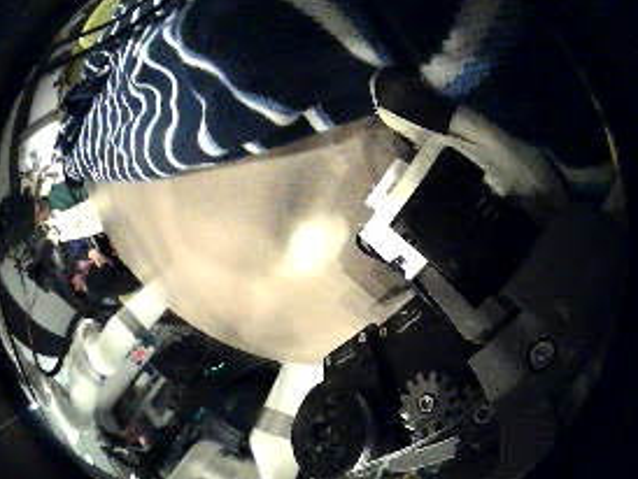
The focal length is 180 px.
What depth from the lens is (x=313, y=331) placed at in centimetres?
13.9

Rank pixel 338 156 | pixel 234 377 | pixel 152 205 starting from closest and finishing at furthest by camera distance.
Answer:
pixel 338 156, pixel 152 205, pixel 234 377

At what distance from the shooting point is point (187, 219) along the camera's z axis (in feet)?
0.371

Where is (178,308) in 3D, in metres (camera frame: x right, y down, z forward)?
(-0.249, 0.125, 0.244)

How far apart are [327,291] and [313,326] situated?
4.7 centimetres

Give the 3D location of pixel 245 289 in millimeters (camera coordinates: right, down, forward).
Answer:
(-60, 42, 134)

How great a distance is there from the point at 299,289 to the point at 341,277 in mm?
32

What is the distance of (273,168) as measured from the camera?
0.077 meters

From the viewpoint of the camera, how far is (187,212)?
0.109 m

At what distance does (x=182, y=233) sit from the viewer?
0.407 feet

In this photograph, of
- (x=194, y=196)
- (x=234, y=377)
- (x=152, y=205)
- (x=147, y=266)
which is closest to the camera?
(x=194, y=196)

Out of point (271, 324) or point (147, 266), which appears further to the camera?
point (147, 266)

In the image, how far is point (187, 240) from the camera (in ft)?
0.415

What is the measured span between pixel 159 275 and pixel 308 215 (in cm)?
26.6

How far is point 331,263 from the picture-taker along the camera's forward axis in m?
0.097

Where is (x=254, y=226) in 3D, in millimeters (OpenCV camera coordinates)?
(-37, -7, 98)

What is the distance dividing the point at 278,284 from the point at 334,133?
0.324 feet

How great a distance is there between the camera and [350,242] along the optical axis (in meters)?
0.087

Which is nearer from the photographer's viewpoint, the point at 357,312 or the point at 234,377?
the point at 357,312

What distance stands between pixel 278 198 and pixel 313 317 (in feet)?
0.302

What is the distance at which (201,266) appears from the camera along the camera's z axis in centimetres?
13.9

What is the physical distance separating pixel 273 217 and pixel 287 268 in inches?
1.37

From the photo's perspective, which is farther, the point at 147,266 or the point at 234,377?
the point at 234,377
